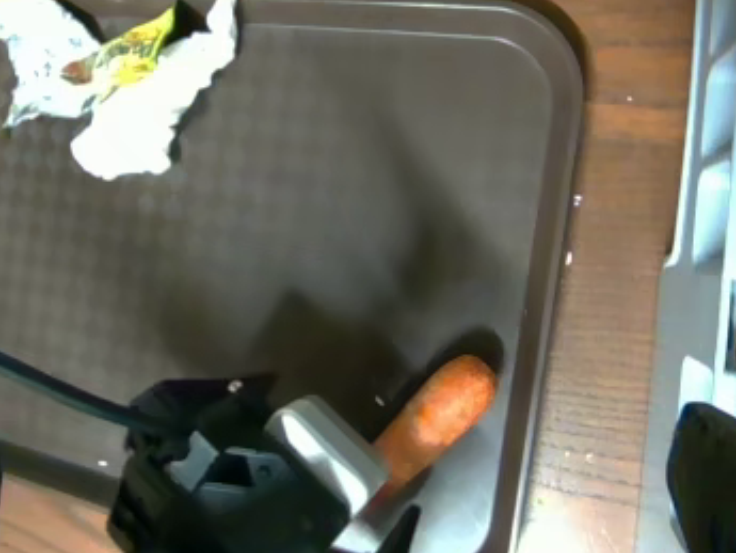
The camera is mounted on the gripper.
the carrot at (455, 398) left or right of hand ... right
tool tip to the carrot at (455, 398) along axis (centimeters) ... 18.2
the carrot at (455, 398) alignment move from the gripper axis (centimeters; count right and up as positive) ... [6.2, -13.8]
